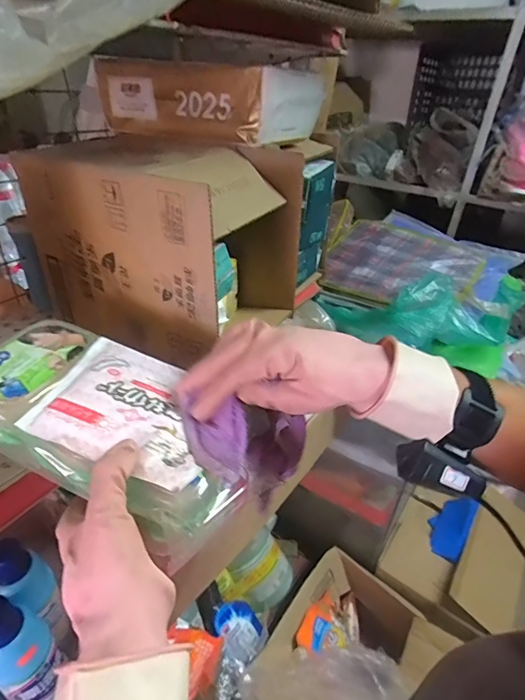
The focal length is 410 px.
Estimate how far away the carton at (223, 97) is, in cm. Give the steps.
Opposite edges: (99, 97), (321, 107)
True span ≈ 30.9 cm
Apparent span = √((321 − 99)² + (107 − 97)²) = 222 px
Depth = focal length × true span ÷ apparent span = 410 × 30.9 ÷ 222 = 57.1 cm
